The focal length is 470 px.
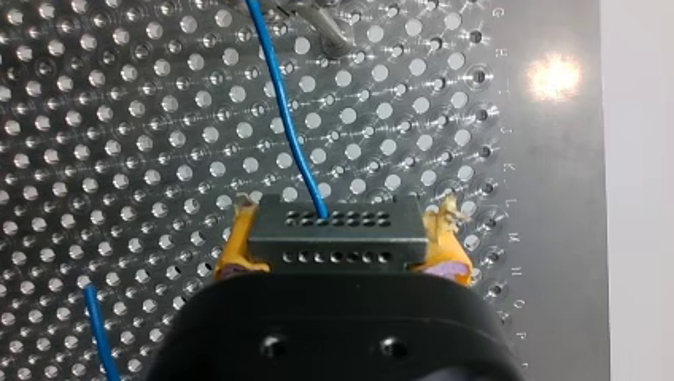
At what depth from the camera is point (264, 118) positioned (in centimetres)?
26.8

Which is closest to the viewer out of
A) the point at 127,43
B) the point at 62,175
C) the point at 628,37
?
the point at 628,37

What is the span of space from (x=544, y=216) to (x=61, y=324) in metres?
0.305

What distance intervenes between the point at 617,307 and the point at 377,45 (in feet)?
0.659

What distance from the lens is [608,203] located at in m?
0.261

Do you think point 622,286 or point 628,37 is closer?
point 628,37

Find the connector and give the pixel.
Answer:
(334,226)

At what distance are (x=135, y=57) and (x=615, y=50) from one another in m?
0.257

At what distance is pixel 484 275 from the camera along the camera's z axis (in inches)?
10.76

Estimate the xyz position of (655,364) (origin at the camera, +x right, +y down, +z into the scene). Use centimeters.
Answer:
(18.7, 9.9, 27.8)

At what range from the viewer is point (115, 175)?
285mm

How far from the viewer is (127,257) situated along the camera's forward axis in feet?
0.968

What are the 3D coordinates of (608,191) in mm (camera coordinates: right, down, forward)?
(148, -2, 260)

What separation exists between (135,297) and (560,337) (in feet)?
0.843

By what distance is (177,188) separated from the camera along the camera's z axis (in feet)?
0.925

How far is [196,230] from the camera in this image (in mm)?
286

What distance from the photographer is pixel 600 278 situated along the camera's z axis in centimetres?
26.7

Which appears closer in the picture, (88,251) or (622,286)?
(622,286)
